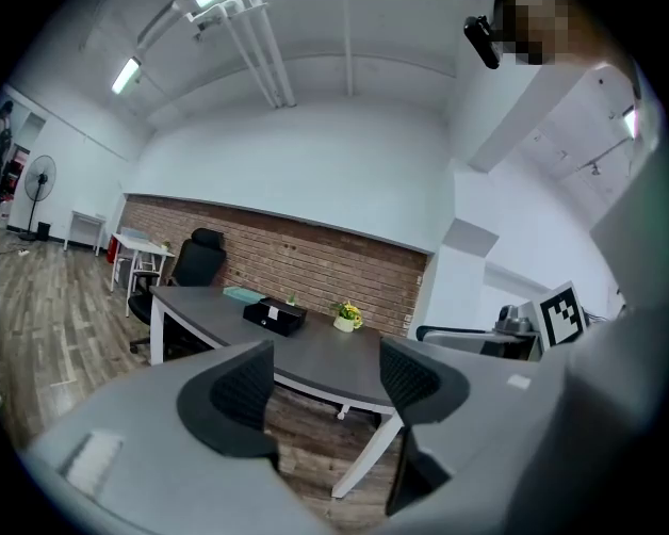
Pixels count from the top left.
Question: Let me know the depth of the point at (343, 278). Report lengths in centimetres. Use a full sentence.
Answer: From the viewpoint of this photo, the point at (343, 278) is 124.2 centimetres away.

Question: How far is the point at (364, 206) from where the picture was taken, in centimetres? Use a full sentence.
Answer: The point at (364, 206) has a depth from the camera of 115.0 centimetres.

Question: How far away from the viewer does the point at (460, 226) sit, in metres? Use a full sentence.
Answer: From the lens, the point at (460, 226) is about 0.902 metres away.

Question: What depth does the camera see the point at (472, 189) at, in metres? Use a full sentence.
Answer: The range from the camera to the point at (472, 189) is 0.886 metres.

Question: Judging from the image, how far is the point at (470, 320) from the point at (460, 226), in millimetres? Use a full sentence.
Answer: The vector from the point at (470, 320) to the point at (460, 226) has a length of 686 millimetres.

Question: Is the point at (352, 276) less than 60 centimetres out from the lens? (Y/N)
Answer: N

